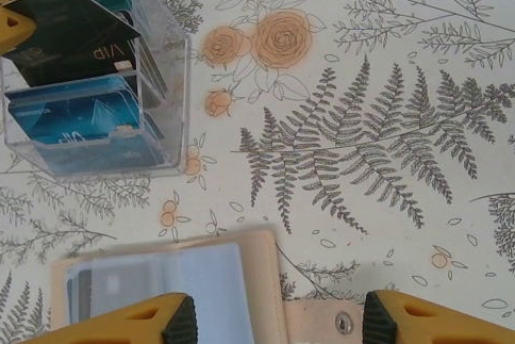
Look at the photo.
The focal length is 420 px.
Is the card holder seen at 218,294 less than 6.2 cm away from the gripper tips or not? No.
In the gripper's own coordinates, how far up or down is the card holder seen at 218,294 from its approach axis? 9.5 cm down.
